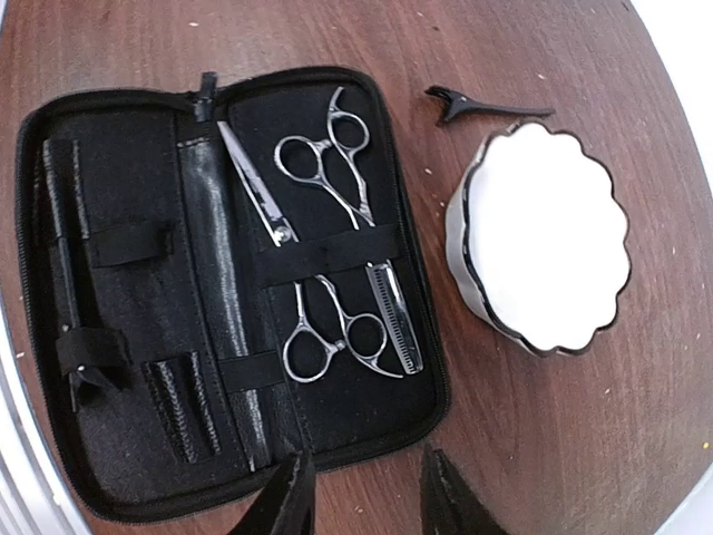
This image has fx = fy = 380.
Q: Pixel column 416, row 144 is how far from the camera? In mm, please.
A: Pixel column 416, row 144 sits about 225 mm away.
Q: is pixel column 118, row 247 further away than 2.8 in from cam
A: Yes
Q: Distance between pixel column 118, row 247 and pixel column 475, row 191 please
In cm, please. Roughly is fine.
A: Looks like 17 cm.
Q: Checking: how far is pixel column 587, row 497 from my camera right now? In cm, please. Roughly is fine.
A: Roughly 24 cm.
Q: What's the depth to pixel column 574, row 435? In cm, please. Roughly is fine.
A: I'd say 24 cm.
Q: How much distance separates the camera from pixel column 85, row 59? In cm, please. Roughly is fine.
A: About 17 cm.
